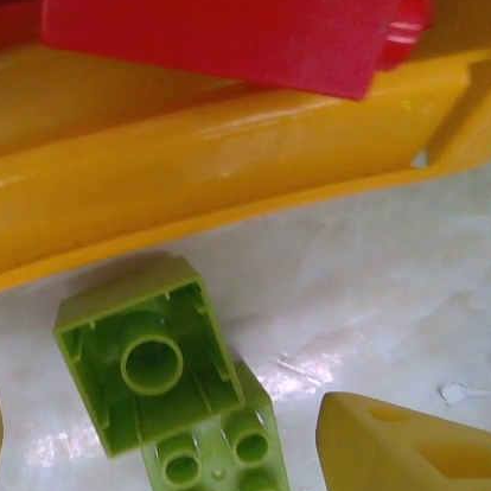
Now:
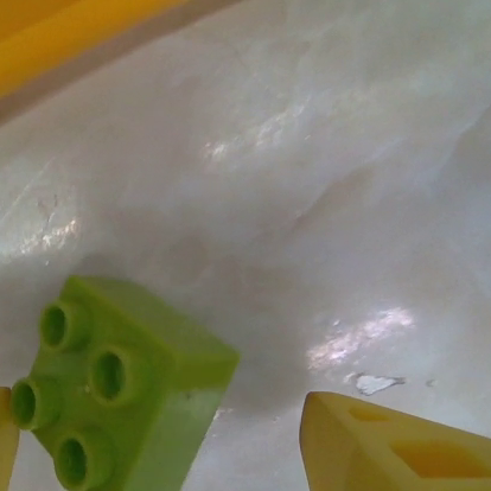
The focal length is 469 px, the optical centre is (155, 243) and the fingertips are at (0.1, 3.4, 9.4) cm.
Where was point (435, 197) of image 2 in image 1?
[392, 362]
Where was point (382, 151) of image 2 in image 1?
[359, 319]
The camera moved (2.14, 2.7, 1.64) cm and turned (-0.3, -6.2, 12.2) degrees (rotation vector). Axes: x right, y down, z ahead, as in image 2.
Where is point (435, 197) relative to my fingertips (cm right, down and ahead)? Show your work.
Match in image 1: (392, 362)
Lens distortion: small
Corrected for the turn = (392, 362) rotated by (0.3, 6.2, -12.2) degrees = (481, 305)
Parallax in y = 305 - 197 = 108 px
Pixels from centre = 305 - 243 = 62 px
Depth = (focal length * move down - pixels from centre * move ahead) / parallax = (469 * 2.7 - 62 * 1.64) / 108 = (1266.3 - 101.68) / 108 = 1164.62 / 108 = 10.8 cm
Right of the camera = (x - centre x) * depth / focal length = (435 - 155) * 10.8 / 469 = 6.4 cm
Down from the camera = (y - centre y) * depth / focal length = (197 - 243) * 10.8 / 469 = -1.1 cm
From the fingertips = (right, down, depth) - fingertips = (6.4, -1.1, 10.8) - (0.1, 3.4, 9.4) = (6.3, -4.5, 1.4) cm
Between the fingers? no
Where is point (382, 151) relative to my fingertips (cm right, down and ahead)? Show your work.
Match in image 1: (359, 319)
Lens distortion: small
Corrected for the turn = (359, 319) rotated by (0.3, 6.2, -12.2) degrees = (434, 268)
Parallax in y = 268 - 151 = 117 px
Pixels from centre = 268 - 243 = 25 px
Depth = (focal length * move down - pixels from centre * move ahead) / parallax = (469 * 2.7 - 25 * 1.64) / 117 = (1266.3 - 41) / 117 = 1225.3 / 117 = 10.5 cm
Right of the camera = (x - centre x) * depth / focal length = (382 - 155) * 10.5 / 469 = 5.1 cm
Down from the camera = (y - centre y) * depth / focal length = (151 - 243) * 10.5 / 469 = -2.1 cm
From the fingertips = (right, down, depth) - fingertips = (5.1, -2.1, 10.5) - (0.1, 3.4, 9.4) = (5.0, -5.5, 1.1) cm
Between the fingers? no
